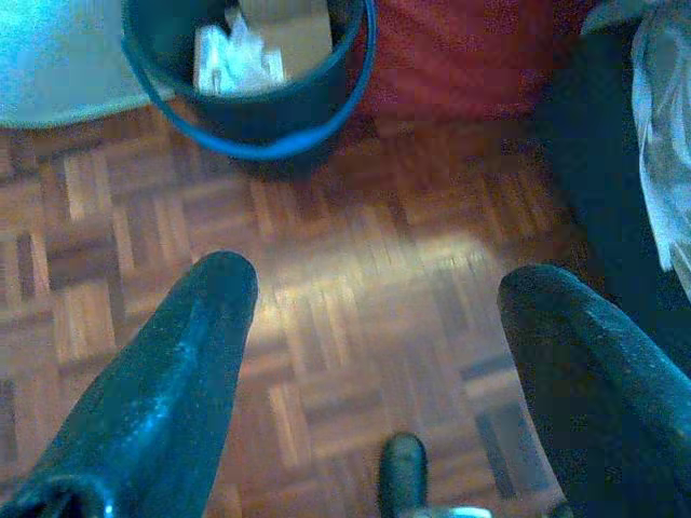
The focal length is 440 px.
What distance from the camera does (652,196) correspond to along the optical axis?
1.752ft

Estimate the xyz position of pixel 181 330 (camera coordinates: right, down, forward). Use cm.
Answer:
(-2.5, 1.1, 6.6)

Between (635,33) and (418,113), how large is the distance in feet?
1.11

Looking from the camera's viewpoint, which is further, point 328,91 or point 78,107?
point 78,107

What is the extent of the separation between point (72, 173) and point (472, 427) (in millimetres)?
834

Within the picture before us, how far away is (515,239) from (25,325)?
84.6 centimetres

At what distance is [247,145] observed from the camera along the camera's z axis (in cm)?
61.2

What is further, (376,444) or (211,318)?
(376,444)

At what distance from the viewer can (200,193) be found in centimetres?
78.9

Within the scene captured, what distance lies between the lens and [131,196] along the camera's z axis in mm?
795

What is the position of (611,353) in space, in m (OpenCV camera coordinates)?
(0.039, 0.014, 0.065)

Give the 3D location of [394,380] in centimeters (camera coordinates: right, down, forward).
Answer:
(7.4, 19.3, 69.1)

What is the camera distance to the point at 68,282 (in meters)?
0.76

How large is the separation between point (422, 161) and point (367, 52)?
25.3 cm

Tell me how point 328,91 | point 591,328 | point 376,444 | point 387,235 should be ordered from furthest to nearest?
point 387,235 → point 376,444 → point 328,91 → point 591,328

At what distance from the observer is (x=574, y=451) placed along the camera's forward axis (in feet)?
0.24

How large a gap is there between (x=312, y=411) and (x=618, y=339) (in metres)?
0.66

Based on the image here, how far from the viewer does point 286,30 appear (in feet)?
2.23

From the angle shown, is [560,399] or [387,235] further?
[387,235]

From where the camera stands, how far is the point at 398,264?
74.0cm

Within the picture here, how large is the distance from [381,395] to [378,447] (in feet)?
0.25

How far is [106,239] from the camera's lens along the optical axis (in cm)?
77.5

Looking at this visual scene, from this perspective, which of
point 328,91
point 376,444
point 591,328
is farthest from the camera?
point 376,444
